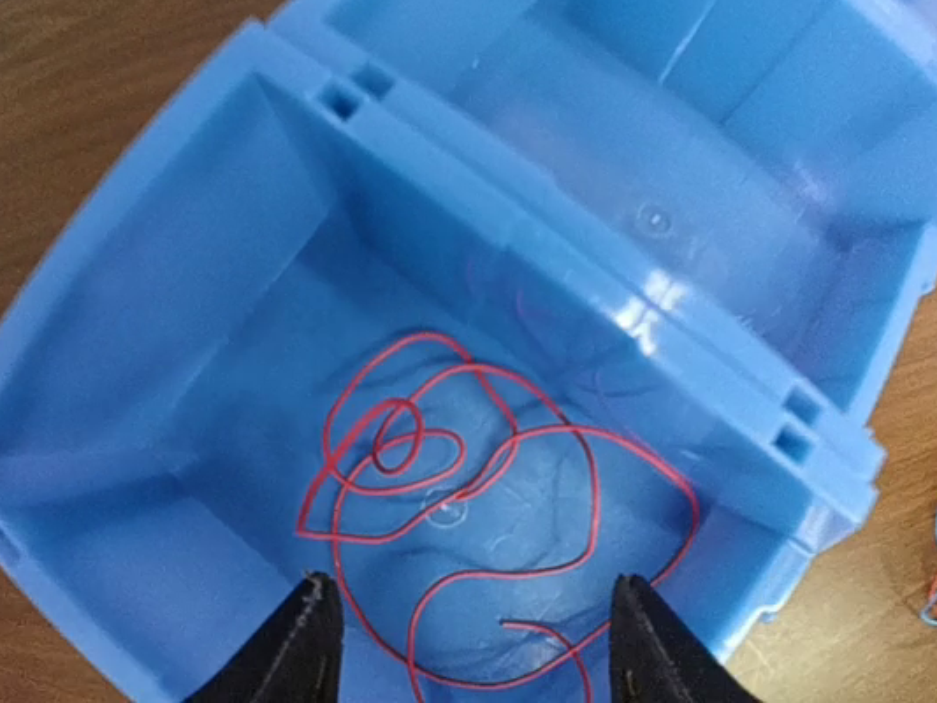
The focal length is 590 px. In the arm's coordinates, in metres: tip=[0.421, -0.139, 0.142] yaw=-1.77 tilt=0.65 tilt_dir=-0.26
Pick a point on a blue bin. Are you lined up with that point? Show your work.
Blue bin: pixel (600, 123)
Going straight down, the gripper lands at: (457, 511)
Error right in the image ≈ 0.064 m
Error up in the image ≈ 0.169 m
Image right, in the arm's axes = (cos(yaw), sin(yaw)) = (cos(-1.77), sin(-1.77)) = (-0.198, -0.980)
Image up, in the arm's axes = (-sin(yaw), cos(yaw)) = (0.980, -0.198)
Move = error right × image right + error up × image up = 0.064 × (-0.198, -0.980) + 0.169 × (0.980, -0.198) = (0.153, -0.096) m
Goal = tip + move = (0.421, -0.139) + (0.153, -0.096) = (0.574, -0.235) m
Distance to move = √(0.153² + (-0.096)²) = 0.181 m
Lined up (within 0.02 m)? 0.181 ≥ 0.02, so no
